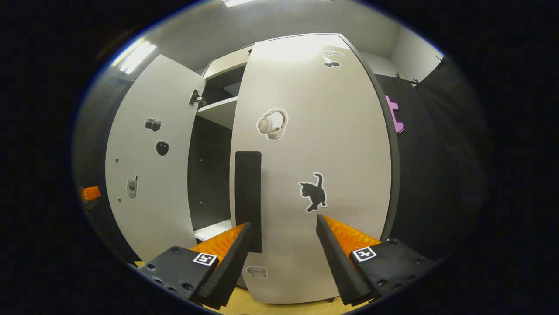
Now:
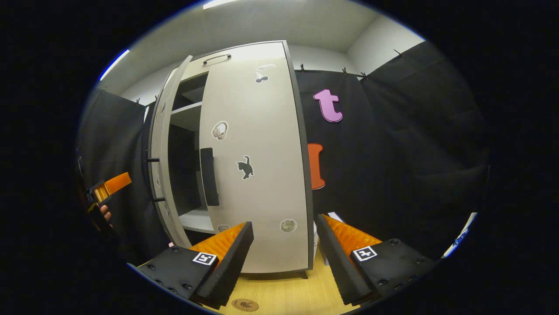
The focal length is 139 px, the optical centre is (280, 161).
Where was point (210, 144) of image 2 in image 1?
[254, 146]
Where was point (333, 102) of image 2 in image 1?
[394, 110]
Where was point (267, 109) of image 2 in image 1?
[343, 102]
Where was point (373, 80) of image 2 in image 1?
[427, 87]
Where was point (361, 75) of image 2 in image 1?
[414, 82]
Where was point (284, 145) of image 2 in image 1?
[370, 158]
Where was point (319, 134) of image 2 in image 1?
hidden
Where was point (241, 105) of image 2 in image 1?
[304, 93]
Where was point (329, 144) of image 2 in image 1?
hidden
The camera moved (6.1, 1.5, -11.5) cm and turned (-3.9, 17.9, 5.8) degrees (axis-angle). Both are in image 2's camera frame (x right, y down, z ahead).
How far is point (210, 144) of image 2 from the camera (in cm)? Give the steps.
In image 1: (254, 146)
Lens distortion: too large to triangulate
Estimated depth ~ 30.4 cm
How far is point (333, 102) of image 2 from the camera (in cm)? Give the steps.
In image 1: (394, 110)
Lens distortion: too large to triangulate
Estimated depth ~ 79.6 cm
